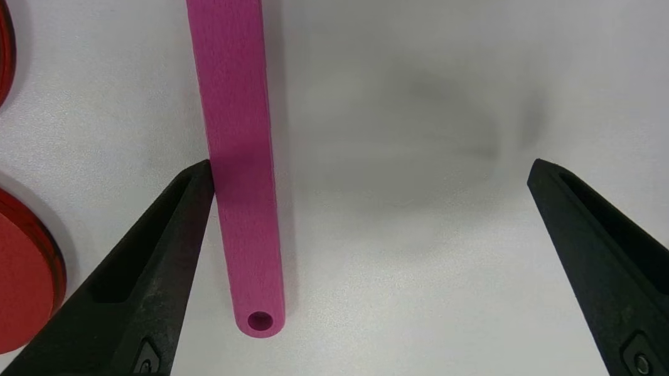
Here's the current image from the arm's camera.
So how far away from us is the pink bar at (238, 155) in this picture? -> Roughly 4.7 inches.
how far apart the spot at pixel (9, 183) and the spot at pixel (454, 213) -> roughly 5.7 inches
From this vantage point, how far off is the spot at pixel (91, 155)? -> Roughly 5.0 inches from the viewpoint.
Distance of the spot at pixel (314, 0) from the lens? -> About 4.4 inches from the camera.
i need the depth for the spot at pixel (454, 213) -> Roughly 5.5 inches.
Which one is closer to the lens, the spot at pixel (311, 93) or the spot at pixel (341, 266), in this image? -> Pretty sure it's the spot at pixel (311, 93).
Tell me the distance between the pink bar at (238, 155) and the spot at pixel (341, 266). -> Roughly 2.2 inches.
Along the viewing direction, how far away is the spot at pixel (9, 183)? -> Its depth is about 5.1 inches.
